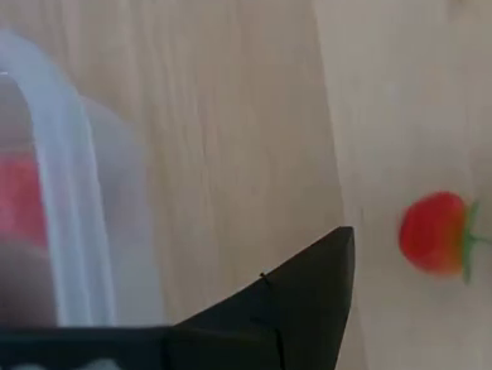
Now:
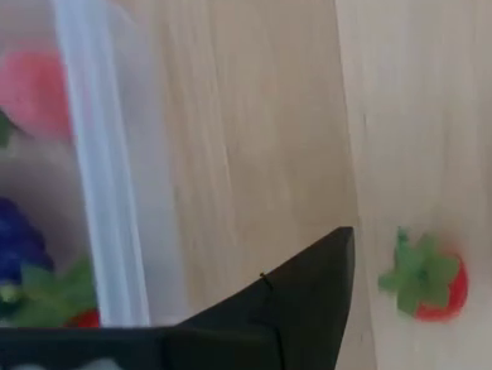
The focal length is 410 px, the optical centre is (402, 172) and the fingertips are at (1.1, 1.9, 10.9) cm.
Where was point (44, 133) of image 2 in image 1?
[21, 242]
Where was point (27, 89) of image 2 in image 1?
[4, 203]
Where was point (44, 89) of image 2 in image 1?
[22, 201]
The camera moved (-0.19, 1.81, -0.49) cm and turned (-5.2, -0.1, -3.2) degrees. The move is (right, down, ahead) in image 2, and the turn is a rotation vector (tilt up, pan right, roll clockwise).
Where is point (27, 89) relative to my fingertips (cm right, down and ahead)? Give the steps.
In image 1: (4, 203)
Lens distortion: small
With the camera's turn undone = (4, 203) rotated by (5.2, 0.1, 3.2) degrees = (5, 144)
Shift in y = 144 - 89 = 55 px
Pixels from centre = 144 - 172 = -28 px
Depth = (focal length · move down - pixels from centre · move ahead) / shift = (410 · 1.81 - (-28) · (-0.49)) / 55 = (742.1 - 13.72) / 55 = 728.38 / 55 = 13.2 cm
Right of the camera ≈ -12.3 cm
Down from the camera ≈ -2.7 cm
From the fingertips = (right, down, depth) - fingertips = (-12.3, -2.7, 13.2) - (1.1, 1.9, 10.9) = (-13.4, -4.6, 2.3) cm
If I closed now, would that point be between the fingertips? no
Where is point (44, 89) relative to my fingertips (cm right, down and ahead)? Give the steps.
In image 1: (22, 201)
Lens distortion: small
With the camera's turn undone = (22, 201) rotated by (5.2, 0.1, 3.2) degrees = (23, 143)
Shift in y = 143 - 89 = 54 px
Pixels from centre = 143 - 172 = -29 px
Depth = (focal length · move down - pixels from centre · move ahead) / shift = (410 · 1.81 - (-29) · (-0.49)) / 54 = (742.1 - 14.21) / 54 = 727.89 / 54 = 13.5 cm
Right of the camera ≈ -12.0 cm
Down from the camera ≈ -2.8 cm
From the fingertips = (right, down, depth) - fingertips = (-12.0, -2.8, 13.5) - (1.1, 1.9, 10.9) = (-13.1, -4.7, 2.6) cm
If I closed now, would that point be between the fingertips? no
